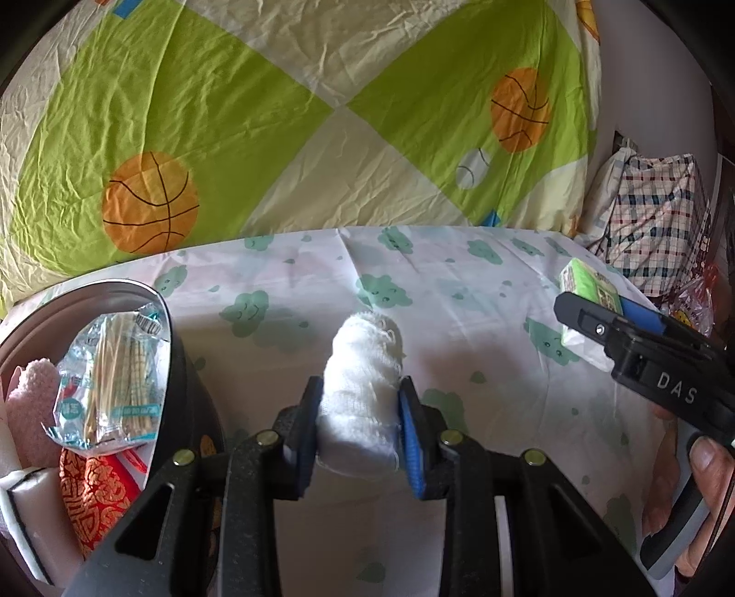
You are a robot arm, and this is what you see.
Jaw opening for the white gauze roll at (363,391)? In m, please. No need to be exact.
approximately 0.03 m
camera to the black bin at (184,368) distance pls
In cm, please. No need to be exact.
approximately 12 cm
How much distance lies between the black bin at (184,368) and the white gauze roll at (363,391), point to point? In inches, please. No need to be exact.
approximately 4 in
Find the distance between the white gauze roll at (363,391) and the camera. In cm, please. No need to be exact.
approximately 10 cm
